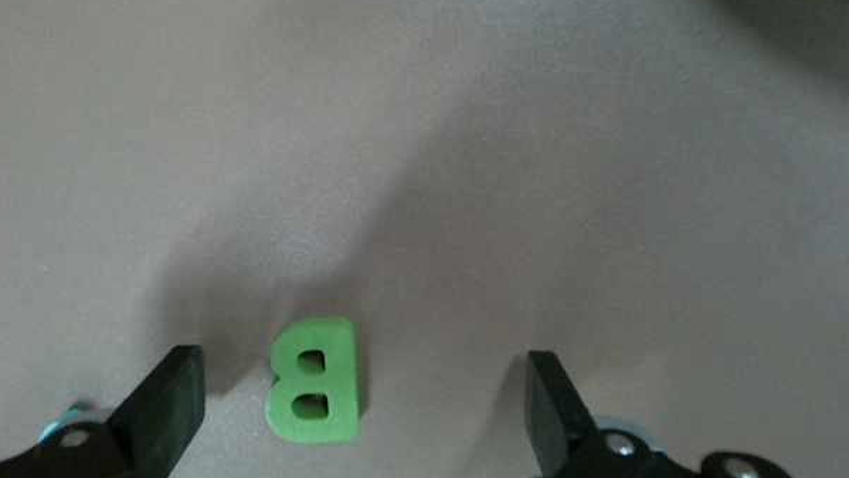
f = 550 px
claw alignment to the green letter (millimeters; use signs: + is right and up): (-14, -1)
